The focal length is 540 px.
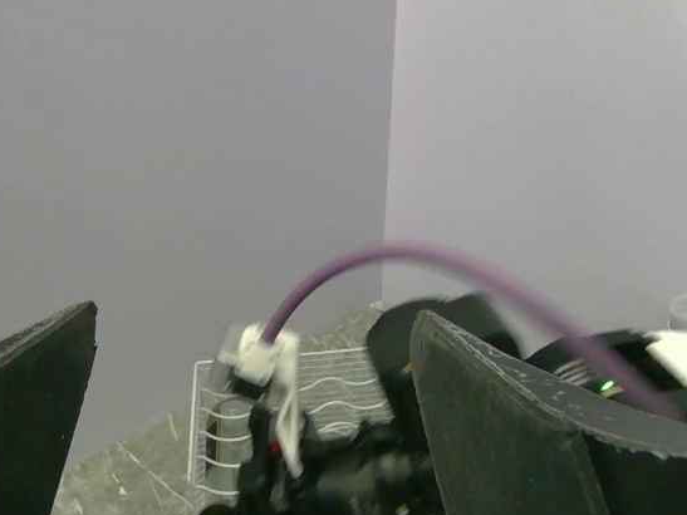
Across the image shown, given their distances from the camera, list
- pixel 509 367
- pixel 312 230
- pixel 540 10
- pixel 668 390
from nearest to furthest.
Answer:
pixel 509 367
pixel 668 390
pixel 540 10
pixel 312 230

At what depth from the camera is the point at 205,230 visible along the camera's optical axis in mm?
794

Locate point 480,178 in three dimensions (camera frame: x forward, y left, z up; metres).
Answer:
(0.923, -0.221, 0.129)

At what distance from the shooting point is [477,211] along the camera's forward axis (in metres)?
0.945

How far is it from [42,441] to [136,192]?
0.633m

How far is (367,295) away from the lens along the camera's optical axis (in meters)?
1.144

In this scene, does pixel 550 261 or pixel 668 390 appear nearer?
pixel 668 390

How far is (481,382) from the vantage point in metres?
0.103

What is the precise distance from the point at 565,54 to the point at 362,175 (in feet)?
1.238

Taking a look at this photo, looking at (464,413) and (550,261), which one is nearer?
(464,413)

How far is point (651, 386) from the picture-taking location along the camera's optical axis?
29.1cm

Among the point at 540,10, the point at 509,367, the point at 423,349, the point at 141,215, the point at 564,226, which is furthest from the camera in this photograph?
the point at 564,226

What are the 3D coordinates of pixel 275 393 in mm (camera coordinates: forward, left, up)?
(278, 35, -70)

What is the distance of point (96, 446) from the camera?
0.774m

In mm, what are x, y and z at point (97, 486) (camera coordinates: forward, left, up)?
(723, 345, -323)

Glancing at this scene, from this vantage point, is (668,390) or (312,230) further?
(312,230)

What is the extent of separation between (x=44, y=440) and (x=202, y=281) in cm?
72.9

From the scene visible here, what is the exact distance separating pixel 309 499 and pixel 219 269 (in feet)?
1.949

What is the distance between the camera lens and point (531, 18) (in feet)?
2.572

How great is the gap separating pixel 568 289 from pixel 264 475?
0.716 meters

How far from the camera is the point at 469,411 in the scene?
0.110 meters

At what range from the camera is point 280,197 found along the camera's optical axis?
0.881 meters

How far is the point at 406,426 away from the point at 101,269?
0.551m
